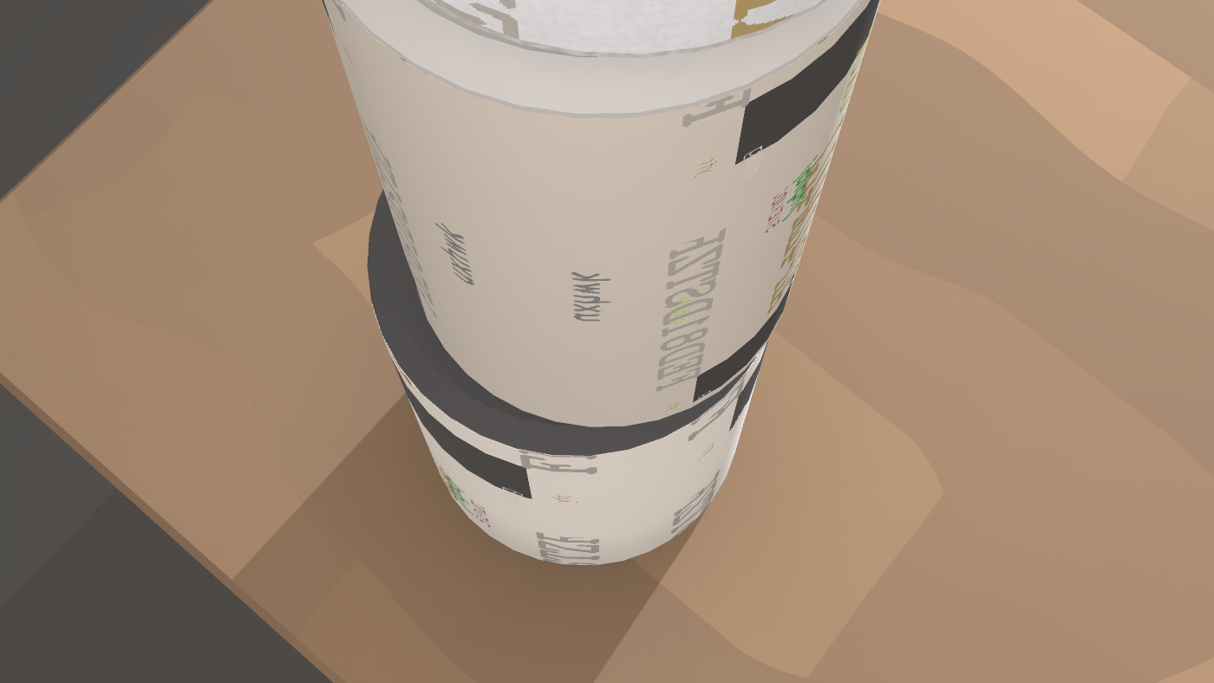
* **distance camera to the spot at pixel (691, 463):** 30.4 centimetres
* **the spot at pixel (512, 528) distance from viewpoint:** 34.2 centimetres
* **the spot at pixel (769, 52) or the spot at pixel (598, 412) nearer camera:** the spot at pixel (769, 52)
* **estimated 3D distance, the spot at pixel (626, 385) to the spot at pixel (769, 52):** 9.3 centimetres
